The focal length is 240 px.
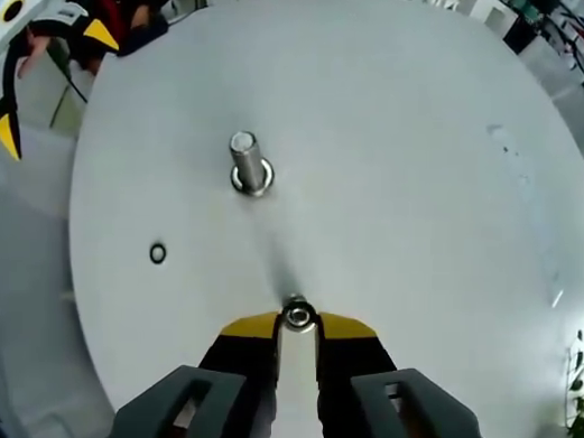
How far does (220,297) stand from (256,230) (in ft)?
0.20

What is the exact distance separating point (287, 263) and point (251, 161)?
0.08 meters

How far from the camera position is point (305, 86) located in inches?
9.41

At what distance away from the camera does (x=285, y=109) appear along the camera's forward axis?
22.8 cm

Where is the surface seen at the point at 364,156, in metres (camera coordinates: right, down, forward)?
(0.070, -0.059, 0.215)

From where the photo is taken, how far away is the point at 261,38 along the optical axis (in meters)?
0.27

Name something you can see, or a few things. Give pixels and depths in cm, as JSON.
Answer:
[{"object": "small bolt", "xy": [298, 315], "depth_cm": 12.3}]

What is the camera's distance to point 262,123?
0.22 m

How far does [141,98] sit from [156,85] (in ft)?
0.08

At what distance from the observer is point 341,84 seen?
24.2 centimetres

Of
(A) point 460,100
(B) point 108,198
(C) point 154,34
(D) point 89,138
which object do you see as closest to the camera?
(B) point 108,198

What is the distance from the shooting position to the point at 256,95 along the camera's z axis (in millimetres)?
234

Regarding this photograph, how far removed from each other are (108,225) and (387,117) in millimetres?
318

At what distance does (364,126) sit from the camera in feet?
0.74

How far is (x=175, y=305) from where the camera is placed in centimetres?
17.4

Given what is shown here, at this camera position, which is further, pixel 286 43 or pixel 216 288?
pixel 286 43

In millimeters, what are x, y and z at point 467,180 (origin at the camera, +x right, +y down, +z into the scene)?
(198, -41, 213)

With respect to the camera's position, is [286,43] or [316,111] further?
[286,43]
